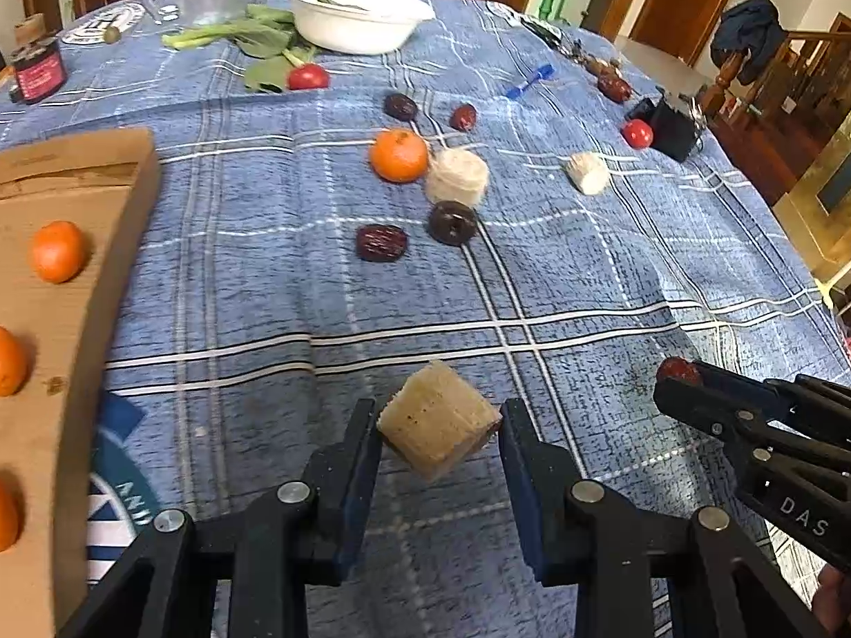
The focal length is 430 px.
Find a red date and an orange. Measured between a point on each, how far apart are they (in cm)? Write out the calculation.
Red date: pixel (375, 241), depth: about 20.8 cm
Orange: pixel (398, 153), depth: about 23.7 cm
Gap across the image: about 5.7 cm
Depth gap = 23.7 - 20.8 = 2.9 cm
Distance = sqrt(gap across the image^2 + depth gap^2) = sqrt(5.7^2 + 2.9^2) = 6.4 cm
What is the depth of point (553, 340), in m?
0.212
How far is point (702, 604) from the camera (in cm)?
4.6
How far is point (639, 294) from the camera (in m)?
0.241
